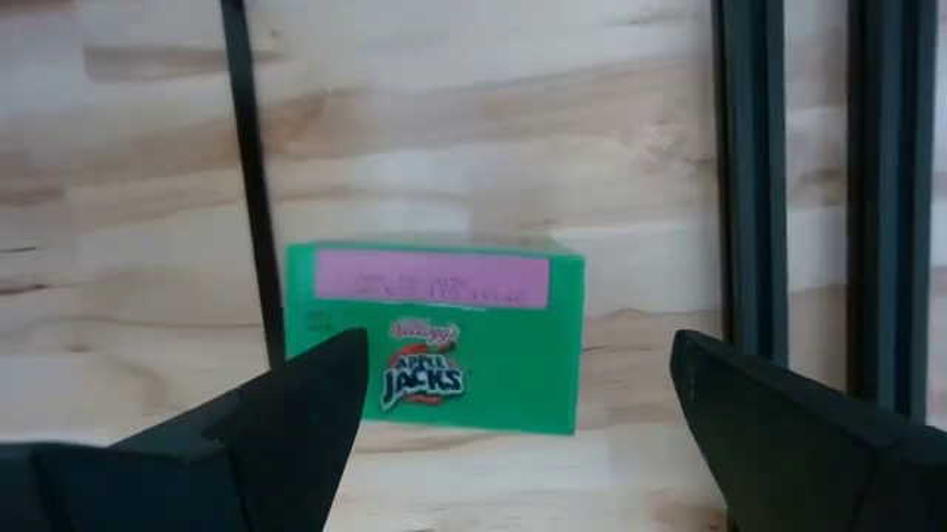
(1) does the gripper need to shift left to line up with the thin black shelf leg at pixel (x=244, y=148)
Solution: Yes.
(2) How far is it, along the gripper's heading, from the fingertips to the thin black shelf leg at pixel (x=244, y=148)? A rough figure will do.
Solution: The thin black shelf leg at pixel (x=244, y=148) is 15 centimeters ahead.
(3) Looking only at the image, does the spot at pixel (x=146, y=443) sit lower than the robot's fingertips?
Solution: Yes.
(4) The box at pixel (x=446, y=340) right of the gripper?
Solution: No.
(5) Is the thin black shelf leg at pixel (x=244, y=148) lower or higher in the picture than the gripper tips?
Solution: In the picture, the thin black shelf leg at pixel (x=244, y=148) appears higher than the gripper tips.
